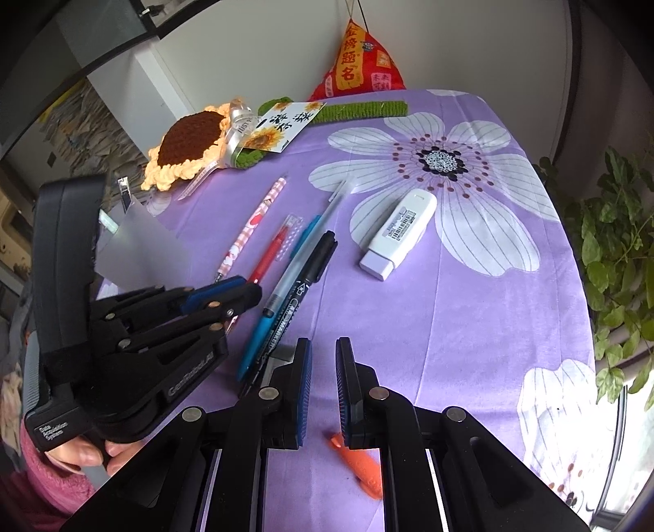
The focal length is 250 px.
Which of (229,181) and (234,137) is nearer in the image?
(234,137)

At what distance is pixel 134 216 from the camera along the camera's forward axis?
0.158 m

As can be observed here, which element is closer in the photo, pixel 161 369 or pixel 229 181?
pixel 161 369

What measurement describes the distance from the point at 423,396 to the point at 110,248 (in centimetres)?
24.0

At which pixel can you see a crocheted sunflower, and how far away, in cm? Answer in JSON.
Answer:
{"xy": [188, 143], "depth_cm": 28.5}

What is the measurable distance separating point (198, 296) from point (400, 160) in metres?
0.217

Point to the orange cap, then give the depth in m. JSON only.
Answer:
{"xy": [360, 463], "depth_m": 0.109}

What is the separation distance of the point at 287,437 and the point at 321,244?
0.462 ft

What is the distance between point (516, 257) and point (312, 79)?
1.933 ft

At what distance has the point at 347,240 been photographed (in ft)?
0.631

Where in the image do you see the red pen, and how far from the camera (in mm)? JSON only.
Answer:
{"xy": [270, 256], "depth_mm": 201}

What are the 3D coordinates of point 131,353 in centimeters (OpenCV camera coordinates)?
(-8.5, 3.2, 8.4)

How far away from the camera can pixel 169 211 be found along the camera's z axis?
0.311 m

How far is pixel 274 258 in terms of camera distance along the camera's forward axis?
204 mm

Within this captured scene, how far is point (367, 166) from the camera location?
23.1cm

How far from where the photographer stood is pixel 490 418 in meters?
0.104

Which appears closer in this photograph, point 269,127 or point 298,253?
point 298,253

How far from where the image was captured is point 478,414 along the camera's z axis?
0.355 ft

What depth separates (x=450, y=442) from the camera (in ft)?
0.164

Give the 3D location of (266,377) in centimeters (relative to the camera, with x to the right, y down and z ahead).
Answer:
(-3.6, 6.0, 14.4)
